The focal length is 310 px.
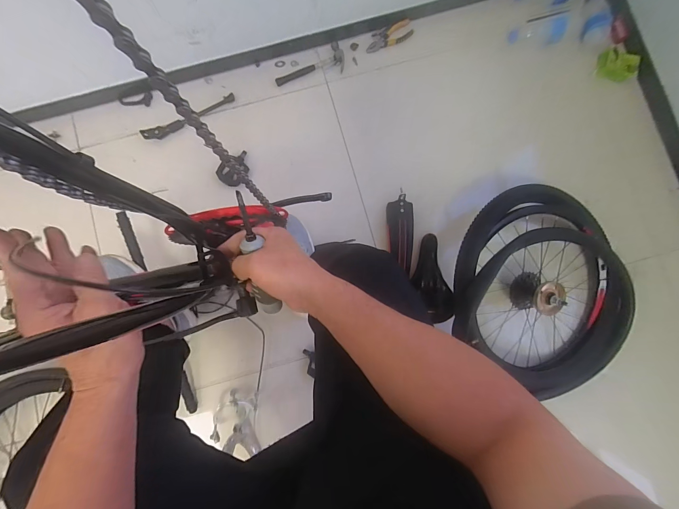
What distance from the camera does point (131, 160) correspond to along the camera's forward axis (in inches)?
36.33

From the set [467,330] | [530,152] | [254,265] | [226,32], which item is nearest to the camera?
[254,265]

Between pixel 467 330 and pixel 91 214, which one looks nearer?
pixel 467 330

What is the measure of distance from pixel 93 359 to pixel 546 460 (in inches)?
14.62

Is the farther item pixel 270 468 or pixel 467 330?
pixel 467 330

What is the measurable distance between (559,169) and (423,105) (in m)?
0.515

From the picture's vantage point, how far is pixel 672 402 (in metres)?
0.895

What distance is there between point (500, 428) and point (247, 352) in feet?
2.500

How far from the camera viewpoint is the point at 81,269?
11.21 inches

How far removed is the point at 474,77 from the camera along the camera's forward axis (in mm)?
950

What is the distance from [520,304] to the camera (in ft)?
2.626

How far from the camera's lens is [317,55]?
937mm

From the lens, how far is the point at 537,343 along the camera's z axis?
0.806 m

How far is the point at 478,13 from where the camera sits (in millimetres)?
905

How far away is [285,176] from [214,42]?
415 mm

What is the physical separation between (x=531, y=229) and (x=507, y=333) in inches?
10.96

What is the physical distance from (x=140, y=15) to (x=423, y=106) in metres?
0.773

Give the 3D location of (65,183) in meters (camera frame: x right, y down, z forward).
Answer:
(-0.192, -0.050, 0.215)

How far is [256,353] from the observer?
877mm

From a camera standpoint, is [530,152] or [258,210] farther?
[530,152]

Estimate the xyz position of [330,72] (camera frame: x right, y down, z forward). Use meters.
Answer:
(-0.026, -0.554, 0.936)

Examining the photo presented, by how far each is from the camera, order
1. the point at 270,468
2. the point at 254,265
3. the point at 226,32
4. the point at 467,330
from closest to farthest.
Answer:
1. the point at 254,265
2. the point at 270,468
3. the point at 467,330
4. the point at 226,32

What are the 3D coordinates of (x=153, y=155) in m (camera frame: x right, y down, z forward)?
(-0.566, -0.301, 0.936)
